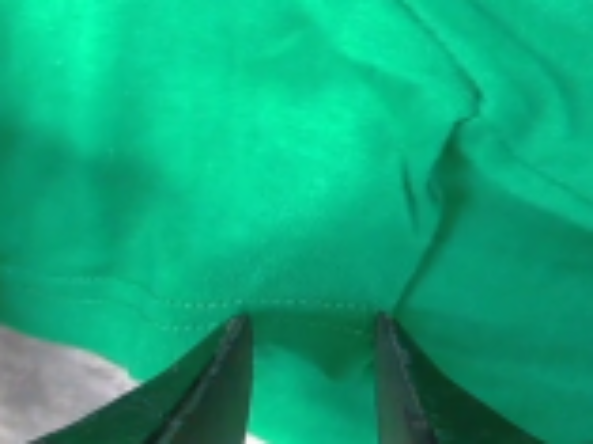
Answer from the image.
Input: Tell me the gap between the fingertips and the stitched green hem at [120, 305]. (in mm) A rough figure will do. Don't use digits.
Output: sixty-four millimetres
